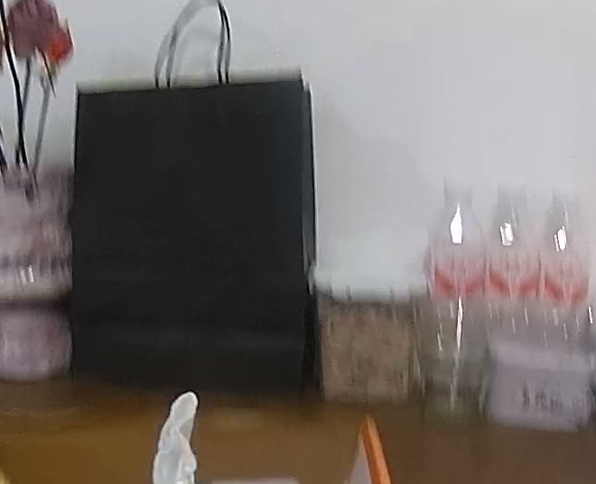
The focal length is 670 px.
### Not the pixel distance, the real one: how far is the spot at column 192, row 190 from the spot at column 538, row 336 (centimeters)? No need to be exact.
I'd say 39 centimeters.

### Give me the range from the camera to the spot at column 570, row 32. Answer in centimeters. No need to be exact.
The camera is 72 centimeters from the spot at column 570, row 32.

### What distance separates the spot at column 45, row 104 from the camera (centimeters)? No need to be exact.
76 centimeters.

